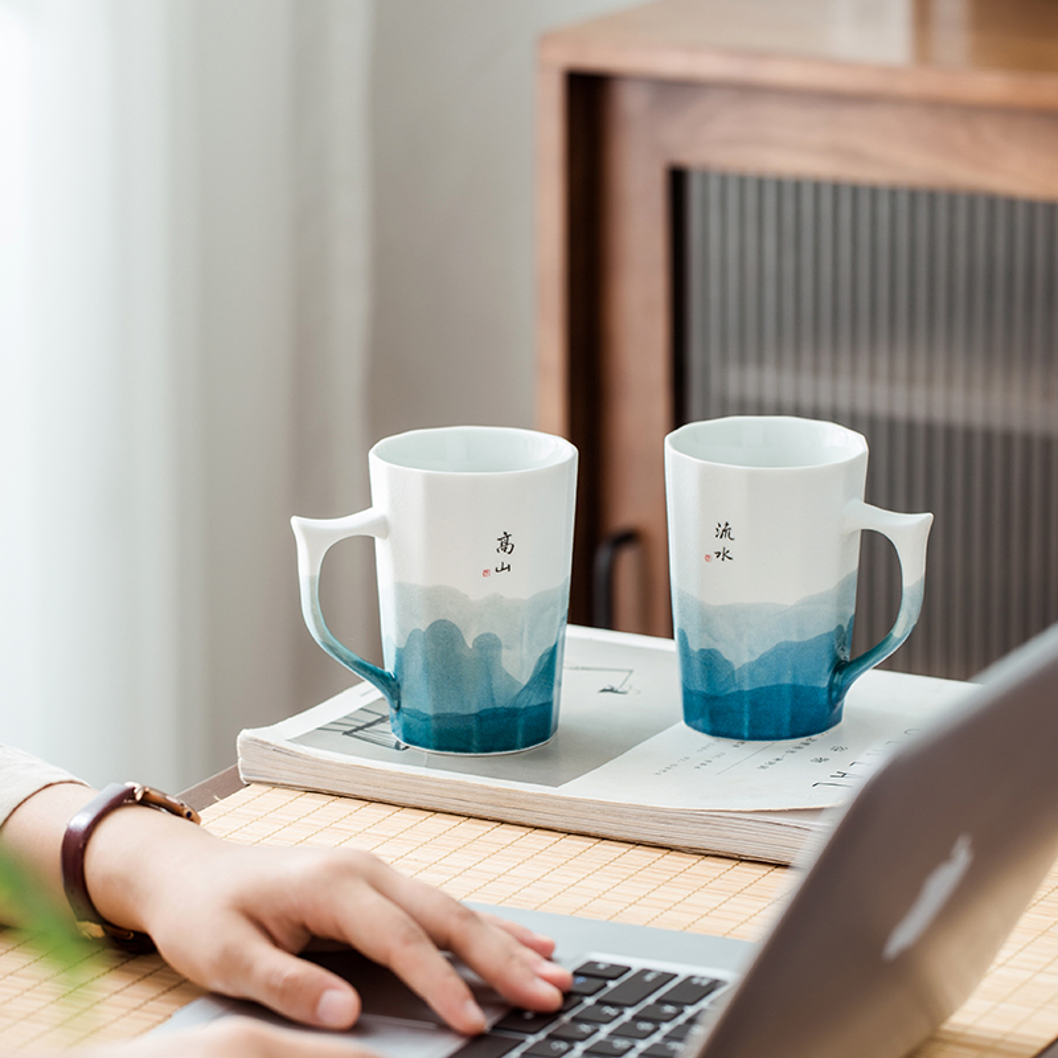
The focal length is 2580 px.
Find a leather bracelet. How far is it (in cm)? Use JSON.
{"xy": [81, 844], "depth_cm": 91.9}
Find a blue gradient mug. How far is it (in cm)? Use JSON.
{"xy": [774, 571], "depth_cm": 101.5}
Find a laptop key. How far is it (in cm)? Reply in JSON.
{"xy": [638, 987], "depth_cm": 85.5}
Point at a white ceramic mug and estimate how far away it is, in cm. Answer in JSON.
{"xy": [463, 582], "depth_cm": 100.5}
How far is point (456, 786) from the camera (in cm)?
100.8
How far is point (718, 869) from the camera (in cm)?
96.5
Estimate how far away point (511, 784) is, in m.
1.004
